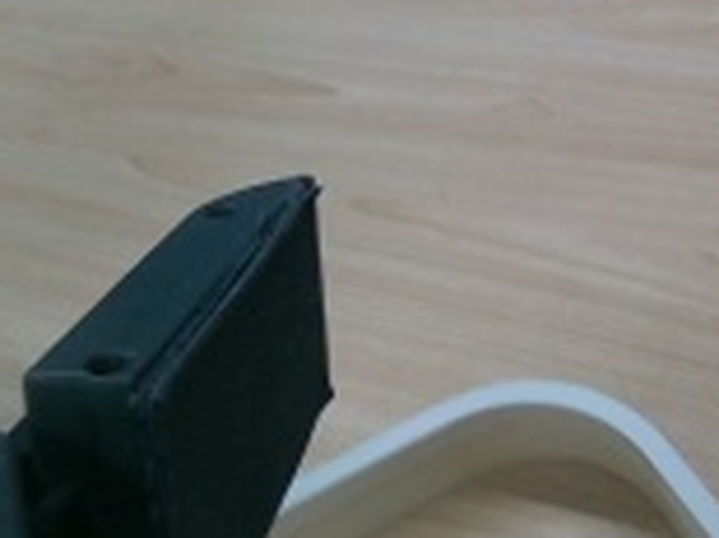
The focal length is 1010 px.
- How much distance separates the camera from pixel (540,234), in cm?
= 30.7
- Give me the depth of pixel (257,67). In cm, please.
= 40.5
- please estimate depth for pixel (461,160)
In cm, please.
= 33.9
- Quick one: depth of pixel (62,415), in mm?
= 71
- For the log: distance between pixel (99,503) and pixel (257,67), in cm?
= 34.6
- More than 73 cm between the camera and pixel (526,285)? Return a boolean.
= False
